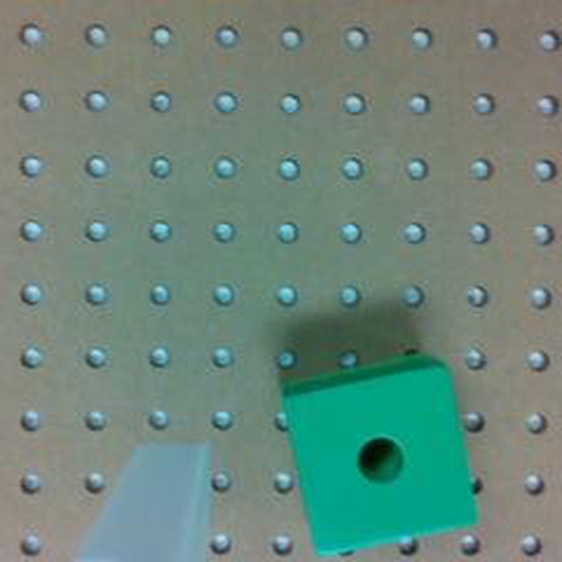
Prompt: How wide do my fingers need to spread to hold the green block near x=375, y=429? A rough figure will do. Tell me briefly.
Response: Around 0.06 m across.

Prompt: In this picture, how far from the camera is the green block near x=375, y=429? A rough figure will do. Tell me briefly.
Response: I'd say 0.26 m.

